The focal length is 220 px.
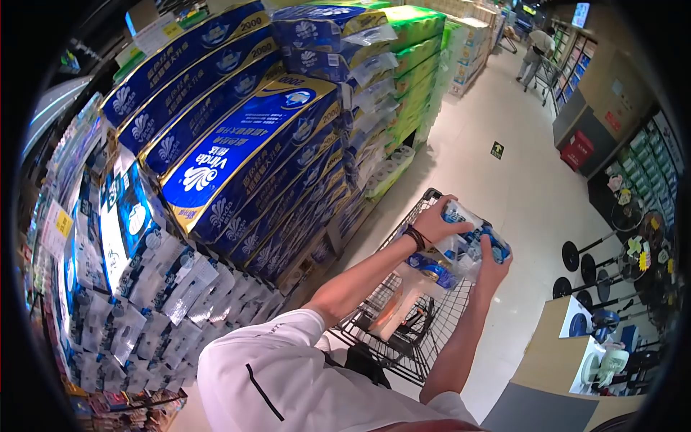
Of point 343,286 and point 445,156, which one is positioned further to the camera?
point 445,156

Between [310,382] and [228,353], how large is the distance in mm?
99

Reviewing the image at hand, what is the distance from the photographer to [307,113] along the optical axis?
505mm

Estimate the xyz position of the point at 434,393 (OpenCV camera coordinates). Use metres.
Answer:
(0.172, 0.354, 0.346)

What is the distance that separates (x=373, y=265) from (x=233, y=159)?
1.276 feet

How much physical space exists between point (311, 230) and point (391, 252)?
1.880 ft

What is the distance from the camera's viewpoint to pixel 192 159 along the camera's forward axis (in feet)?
1.496

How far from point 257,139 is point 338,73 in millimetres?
302

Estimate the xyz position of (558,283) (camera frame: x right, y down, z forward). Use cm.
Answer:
(189.7, 53.8, 133.5)

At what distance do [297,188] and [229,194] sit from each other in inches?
11.03

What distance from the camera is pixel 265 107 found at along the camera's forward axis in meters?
0.510

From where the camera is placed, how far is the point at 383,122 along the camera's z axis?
0.835 meters

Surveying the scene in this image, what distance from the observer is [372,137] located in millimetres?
863

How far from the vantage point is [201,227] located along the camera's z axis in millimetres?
407

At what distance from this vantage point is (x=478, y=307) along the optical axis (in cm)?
37.4

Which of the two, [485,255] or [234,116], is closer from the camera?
[485,255]

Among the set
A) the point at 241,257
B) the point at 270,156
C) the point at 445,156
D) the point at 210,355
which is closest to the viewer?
the point at 210,355

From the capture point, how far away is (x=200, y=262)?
1.355 feet

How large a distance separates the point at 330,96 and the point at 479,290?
0.606m

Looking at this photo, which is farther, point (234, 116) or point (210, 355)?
point (234, 116)

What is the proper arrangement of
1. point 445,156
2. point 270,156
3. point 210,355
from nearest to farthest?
point 210,355
point 270,156
point 445,156

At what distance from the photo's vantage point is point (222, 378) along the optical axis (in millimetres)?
153

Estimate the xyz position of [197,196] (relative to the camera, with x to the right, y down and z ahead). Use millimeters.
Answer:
(-354, -66, 409)
